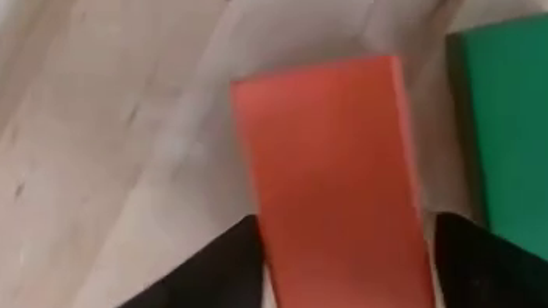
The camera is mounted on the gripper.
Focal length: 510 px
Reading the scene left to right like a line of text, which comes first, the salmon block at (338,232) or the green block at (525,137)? the salmon block
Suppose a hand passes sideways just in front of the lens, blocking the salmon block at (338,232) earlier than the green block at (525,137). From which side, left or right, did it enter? left
